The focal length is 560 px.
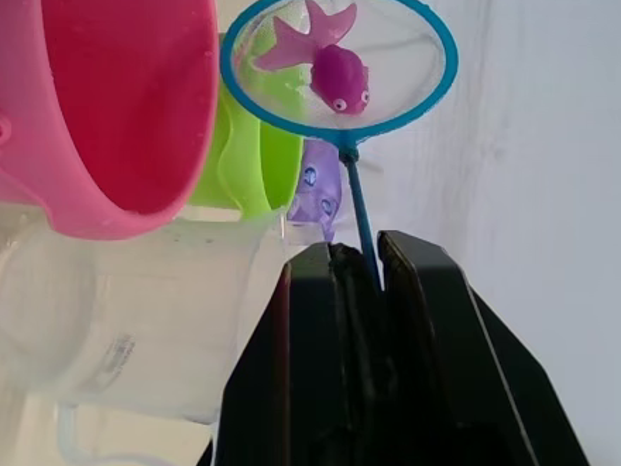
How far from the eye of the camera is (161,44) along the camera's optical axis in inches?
7.85

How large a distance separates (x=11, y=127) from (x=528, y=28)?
2.207ft

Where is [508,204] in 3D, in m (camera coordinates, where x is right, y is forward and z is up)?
(0.269, 0.745, 0.039)

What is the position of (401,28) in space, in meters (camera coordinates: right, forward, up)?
(0.031, 0.185, 0.068)

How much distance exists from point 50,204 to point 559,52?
26.48 inches

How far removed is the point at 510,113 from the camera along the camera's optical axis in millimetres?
702

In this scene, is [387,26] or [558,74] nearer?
[387,26]

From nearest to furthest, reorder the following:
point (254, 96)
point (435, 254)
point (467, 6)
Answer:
point (435, 254) < point (254, 96) < point (467, 6)

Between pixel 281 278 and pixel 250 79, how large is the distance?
108mm

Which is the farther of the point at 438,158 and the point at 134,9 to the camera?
the point at 438,158

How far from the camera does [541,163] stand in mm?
714

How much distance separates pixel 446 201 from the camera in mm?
762

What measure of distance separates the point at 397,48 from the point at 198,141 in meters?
0.076

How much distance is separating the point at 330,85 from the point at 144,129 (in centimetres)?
7.3

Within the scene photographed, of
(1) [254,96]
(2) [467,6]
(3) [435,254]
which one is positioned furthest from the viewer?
(2) [467,6]

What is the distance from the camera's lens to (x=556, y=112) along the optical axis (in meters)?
0.687

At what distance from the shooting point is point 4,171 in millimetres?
125

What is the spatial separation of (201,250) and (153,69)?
74 mm

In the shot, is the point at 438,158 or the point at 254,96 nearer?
the point at 254,96

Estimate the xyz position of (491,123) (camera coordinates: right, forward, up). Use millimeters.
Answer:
(235, 711, 141)

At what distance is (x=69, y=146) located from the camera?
12.5cm

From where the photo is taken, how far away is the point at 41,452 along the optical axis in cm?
25.5

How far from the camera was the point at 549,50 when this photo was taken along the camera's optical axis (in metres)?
0.663
